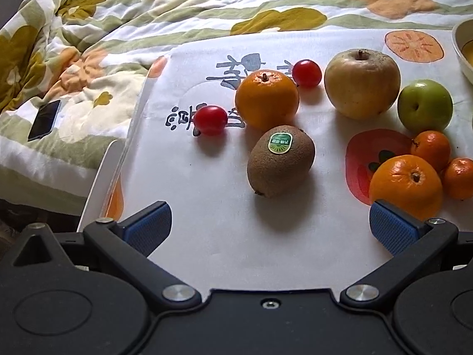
What's the kiwi's width? Answer in a sentence.
The real width of the kiwi is roughly 1.8 inches.
Need the farther of the fruit-print tablecloth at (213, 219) and the dark phone from the camera. Answer in a sentence.
Comparing the dark phone and the fruit-print tablecloth, the more distant object is the dark phone.
Which is closer to where the photo was taken from, the flowered quilt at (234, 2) or the yellowish apple? Answer in a sentence.
Of the flowered quilt and the yellowish apple, nearest the camera position is the yellowish apple.
